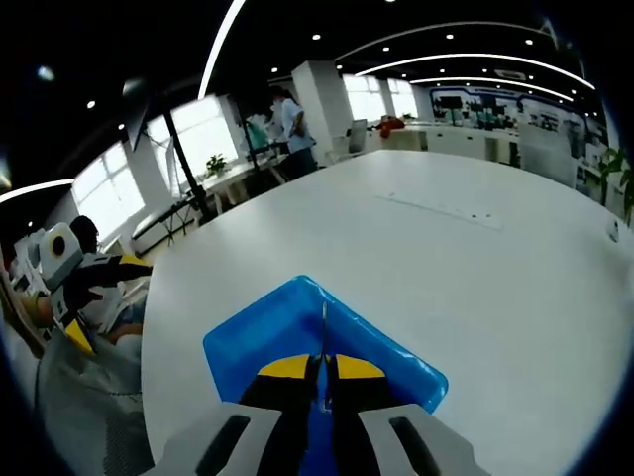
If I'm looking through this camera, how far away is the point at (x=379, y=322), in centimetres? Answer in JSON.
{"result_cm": 19.9}
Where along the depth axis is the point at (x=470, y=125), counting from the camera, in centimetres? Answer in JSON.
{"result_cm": 312.3}
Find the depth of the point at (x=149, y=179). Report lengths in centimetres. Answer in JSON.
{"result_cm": 279.9}
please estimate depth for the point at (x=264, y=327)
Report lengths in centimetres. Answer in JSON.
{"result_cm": 19.5}
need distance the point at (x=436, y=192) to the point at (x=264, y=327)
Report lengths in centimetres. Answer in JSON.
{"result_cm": 44.4}
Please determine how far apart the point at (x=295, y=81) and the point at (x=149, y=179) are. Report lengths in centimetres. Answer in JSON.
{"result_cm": 334.8}
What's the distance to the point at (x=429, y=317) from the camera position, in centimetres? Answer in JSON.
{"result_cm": 18.4}
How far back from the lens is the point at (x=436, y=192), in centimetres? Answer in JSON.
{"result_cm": 41.3}
